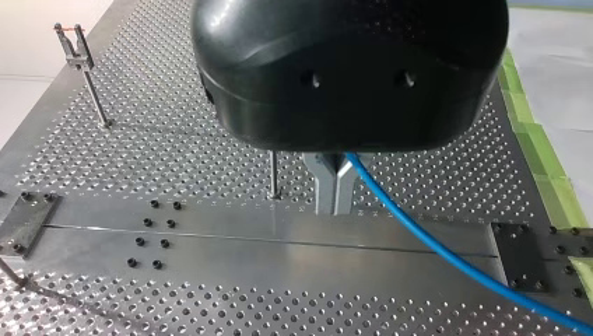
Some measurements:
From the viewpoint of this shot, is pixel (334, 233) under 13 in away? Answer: no
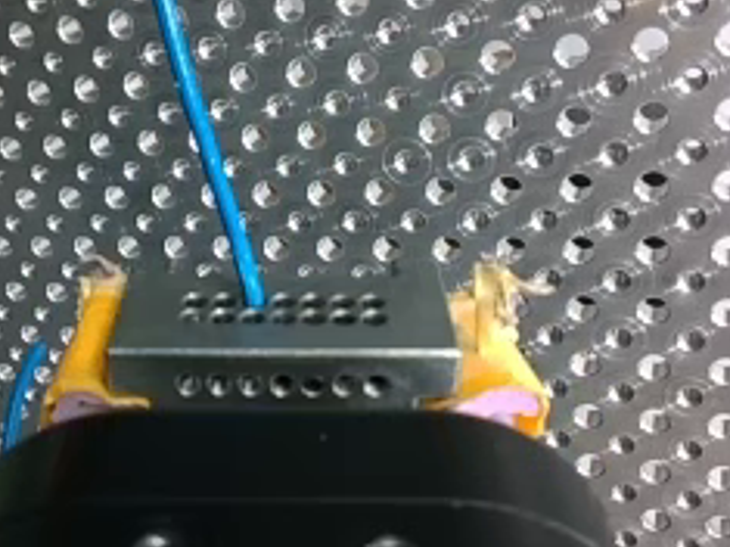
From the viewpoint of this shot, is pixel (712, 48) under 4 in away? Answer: no
